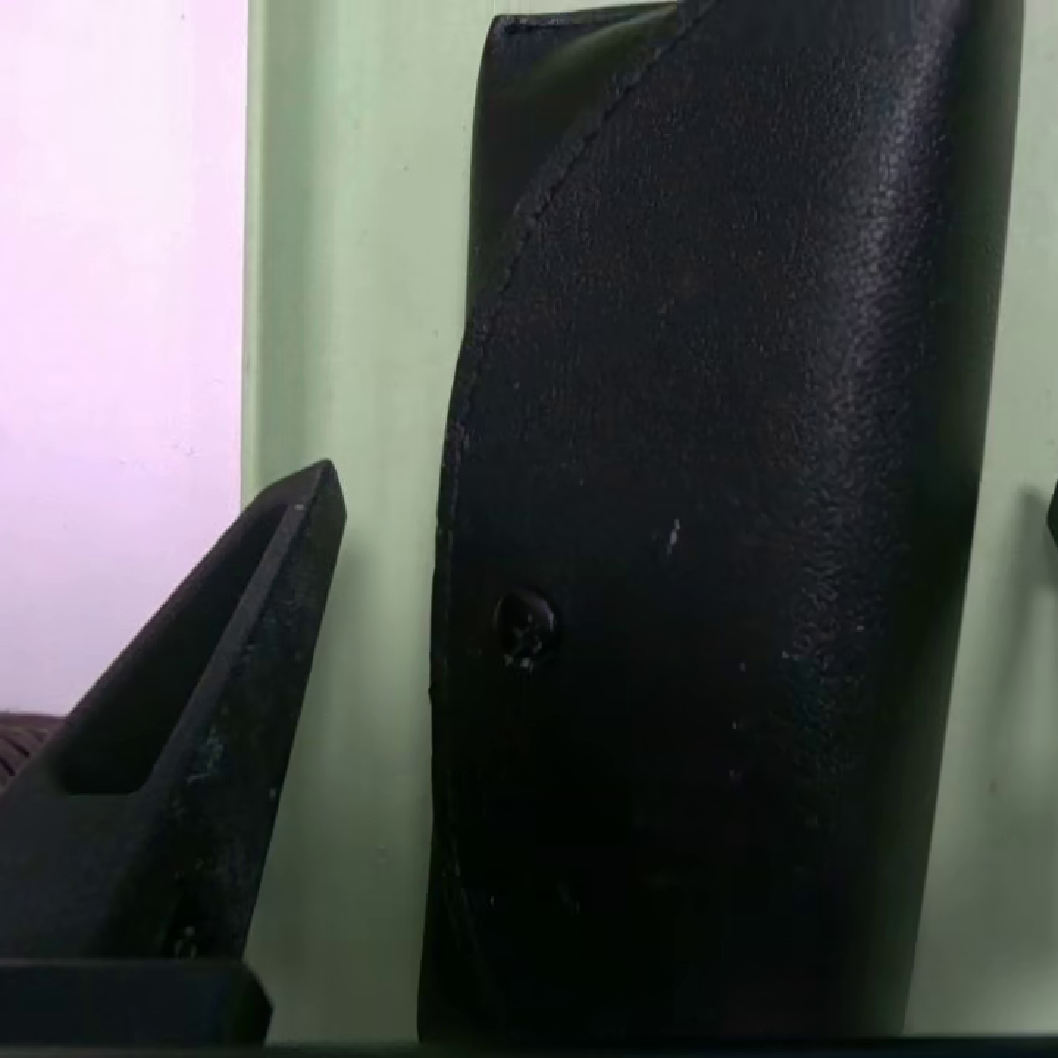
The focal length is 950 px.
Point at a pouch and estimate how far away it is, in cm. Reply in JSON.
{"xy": [706, 516], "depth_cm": 11.0}
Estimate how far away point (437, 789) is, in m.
0.132
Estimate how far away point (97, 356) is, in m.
0.174
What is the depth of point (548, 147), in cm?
12.1
